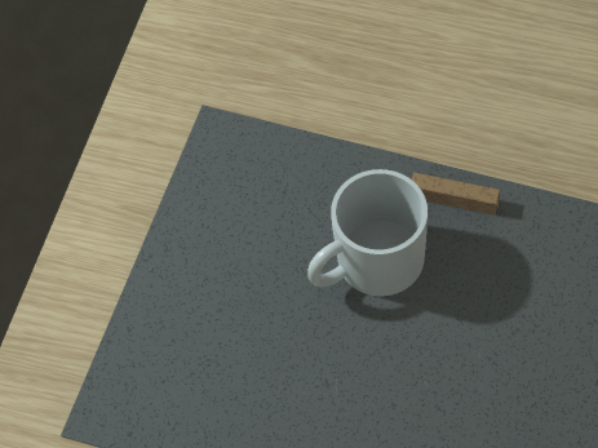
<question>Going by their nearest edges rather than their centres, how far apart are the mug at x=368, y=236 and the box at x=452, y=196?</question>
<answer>Approx. 2.3 cm</answer>
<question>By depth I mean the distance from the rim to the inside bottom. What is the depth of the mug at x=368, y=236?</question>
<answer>Approx. 7.3 cm</answer>
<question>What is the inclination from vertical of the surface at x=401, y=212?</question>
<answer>Approx. 2°</answer>
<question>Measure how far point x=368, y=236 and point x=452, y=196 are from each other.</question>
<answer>Approx. 7.5 cm</answer>
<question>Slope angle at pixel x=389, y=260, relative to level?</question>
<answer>Approx. 90°</answer>
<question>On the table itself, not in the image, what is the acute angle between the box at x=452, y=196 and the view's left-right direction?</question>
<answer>Approx. 15°</answer>
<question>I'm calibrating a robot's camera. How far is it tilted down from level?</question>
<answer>Approx. 62°</answer>
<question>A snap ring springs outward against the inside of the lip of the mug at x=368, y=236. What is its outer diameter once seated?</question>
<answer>Approx. 6.5 cm</answer>
